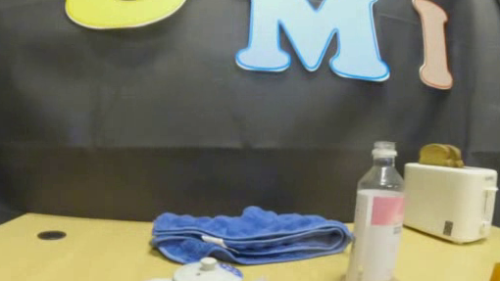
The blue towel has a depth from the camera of 49.6 cm.
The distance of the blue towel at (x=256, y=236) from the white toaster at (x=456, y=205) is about 40.6 cm.
